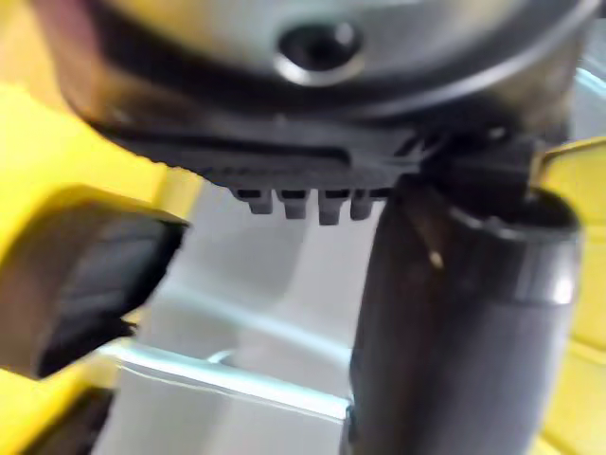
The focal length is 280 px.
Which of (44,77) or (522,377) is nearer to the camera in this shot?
(522,377)

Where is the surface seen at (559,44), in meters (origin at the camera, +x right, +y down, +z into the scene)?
(0.035, -0.029, 0.040)

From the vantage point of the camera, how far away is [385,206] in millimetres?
61

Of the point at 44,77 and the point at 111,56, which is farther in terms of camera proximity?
the point at 44,77

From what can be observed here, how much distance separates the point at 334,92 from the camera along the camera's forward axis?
0.045m

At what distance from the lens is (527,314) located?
0.041 meters

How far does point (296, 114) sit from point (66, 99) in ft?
0.142

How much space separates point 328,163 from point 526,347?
4.7 cm

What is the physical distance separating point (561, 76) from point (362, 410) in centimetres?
7.3

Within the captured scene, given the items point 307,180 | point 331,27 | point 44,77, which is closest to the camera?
point 331,27

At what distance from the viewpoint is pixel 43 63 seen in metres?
0.132

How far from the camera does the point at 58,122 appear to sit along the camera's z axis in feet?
0.520

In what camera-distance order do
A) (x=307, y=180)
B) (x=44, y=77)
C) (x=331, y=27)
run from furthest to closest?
(x=44, y=77), (x=307, y=180), (x=331, y=27)

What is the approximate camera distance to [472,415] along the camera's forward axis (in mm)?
46

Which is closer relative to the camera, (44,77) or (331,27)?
(331,27)

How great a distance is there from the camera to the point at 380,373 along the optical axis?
58 millimetres

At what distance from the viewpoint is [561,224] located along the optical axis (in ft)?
0.141

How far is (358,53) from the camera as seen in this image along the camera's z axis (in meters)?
0.042

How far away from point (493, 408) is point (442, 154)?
4.4 centimetres

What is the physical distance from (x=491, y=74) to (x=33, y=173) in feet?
0.703

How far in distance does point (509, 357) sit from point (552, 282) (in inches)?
0.50

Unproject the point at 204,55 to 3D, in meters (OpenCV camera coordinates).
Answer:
(-0.016, -0.028, 0.042)

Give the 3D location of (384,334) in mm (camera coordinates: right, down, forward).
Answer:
(14, 18, 56)
